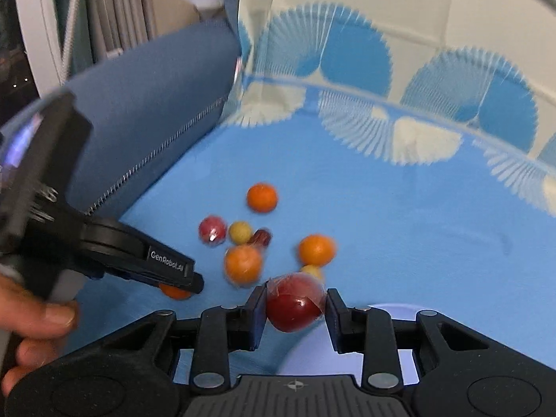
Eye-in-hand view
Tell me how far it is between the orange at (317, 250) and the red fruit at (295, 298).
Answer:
Around 16.7 cm
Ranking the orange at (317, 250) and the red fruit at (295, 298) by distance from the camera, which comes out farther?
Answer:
The orange
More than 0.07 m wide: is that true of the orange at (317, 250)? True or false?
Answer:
False
